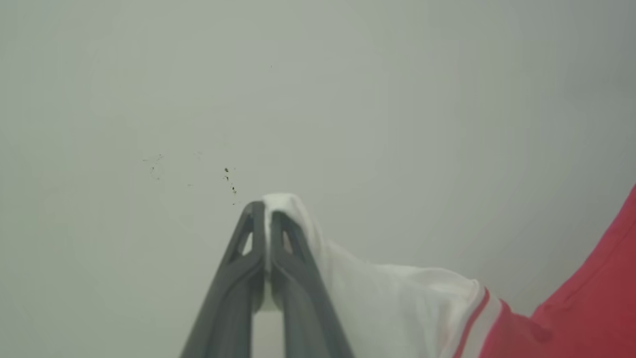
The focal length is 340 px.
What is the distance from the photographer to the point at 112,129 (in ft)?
1.421

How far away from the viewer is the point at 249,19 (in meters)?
0.479

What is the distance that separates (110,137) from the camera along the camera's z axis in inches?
16.98

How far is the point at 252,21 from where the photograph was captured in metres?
0.479

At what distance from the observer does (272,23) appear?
48.6cm
